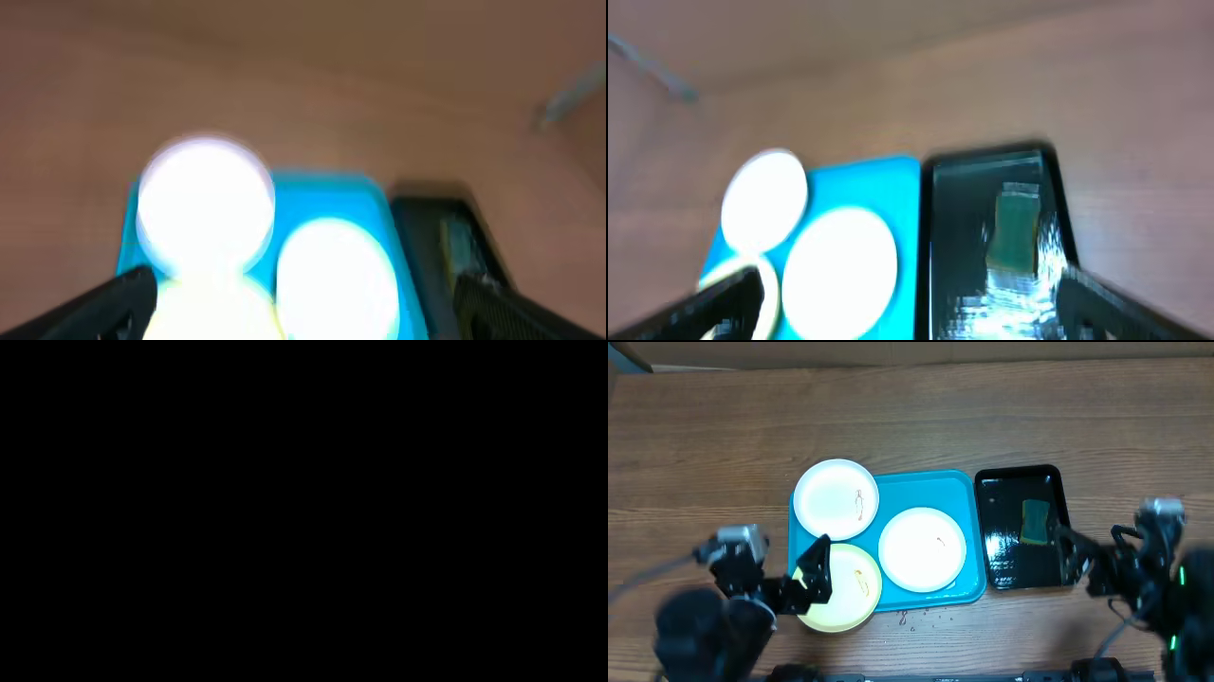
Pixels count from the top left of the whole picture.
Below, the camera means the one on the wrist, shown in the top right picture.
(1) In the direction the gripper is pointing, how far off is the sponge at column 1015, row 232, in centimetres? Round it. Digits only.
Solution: 24
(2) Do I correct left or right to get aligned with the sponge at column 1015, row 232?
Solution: right
